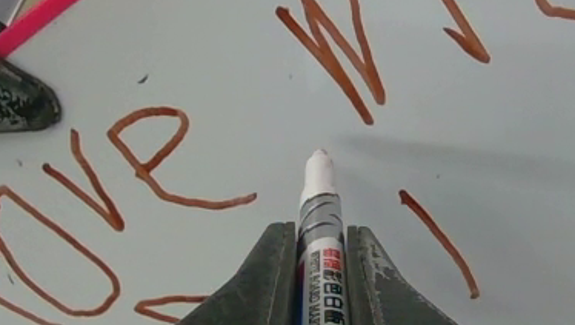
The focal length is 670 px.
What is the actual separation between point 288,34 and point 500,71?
0.064 meters

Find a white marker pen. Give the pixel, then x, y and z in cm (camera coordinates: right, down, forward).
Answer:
(319, 196), at (0.7, 0.7, 15.1)

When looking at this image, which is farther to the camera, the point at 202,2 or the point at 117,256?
the point at 117,256

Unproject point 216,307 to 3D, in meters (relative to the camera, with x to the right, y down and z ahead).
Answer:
(-0.010, 0.020, 0.096)

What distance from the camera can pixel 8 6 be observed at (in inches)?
26.81

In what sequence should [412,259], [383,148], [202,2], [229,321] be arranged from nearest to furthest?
[229,321] < [202,2] < [383,148] < [412,259]

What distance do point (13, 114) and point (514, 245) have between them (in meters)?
0.165

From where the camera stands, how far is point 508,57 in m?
0.191

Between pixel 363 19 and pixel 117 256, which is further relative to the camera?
pixel 117 256

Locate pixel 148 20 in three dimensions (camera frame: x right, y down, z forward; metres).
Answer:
(-0.040, -0.041, 0.192)

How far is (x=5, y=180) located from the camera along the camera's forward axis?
22.0 centimetres

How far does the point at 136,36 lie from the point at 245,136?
44 mm

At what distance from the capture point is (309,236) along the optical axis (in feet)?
0.431

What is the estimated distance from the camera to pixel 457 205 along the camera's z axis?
0.717 ft

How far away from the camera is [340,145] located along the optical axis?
0.209 metres

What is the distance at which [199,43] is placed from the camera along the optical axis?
0.639 ft

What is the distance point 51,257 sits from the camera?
0.237m

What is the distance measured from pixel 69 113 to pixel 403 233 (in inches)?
4.48
